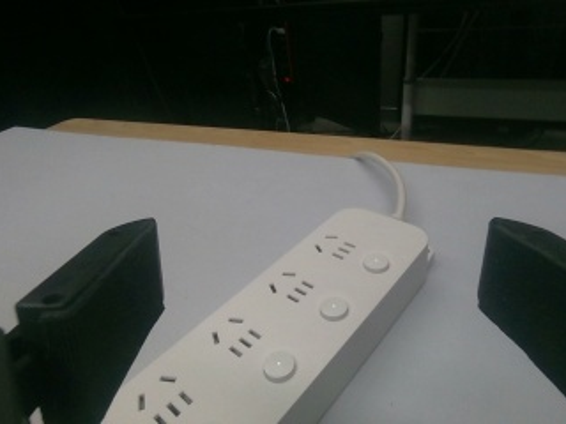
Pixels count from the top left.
<question>Estimate how far from the lens point <368, 207> is.</question>
<answer>The camera is 13.0 inches from point <368, 207>.</answer>
<question>Quick one: depth of point <273, 301>?</question>
<answer>Roughly 8.1 inches from the viewpoint.</answer>
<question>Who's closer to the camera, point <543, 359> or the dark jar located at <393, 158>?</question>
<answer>I don't see the dark jar anywhere in the frame.</answer>
<question>Point to the power strip, then give the depth in inches.</question>
<answer><294, 322>, 7.6 inches</answer>
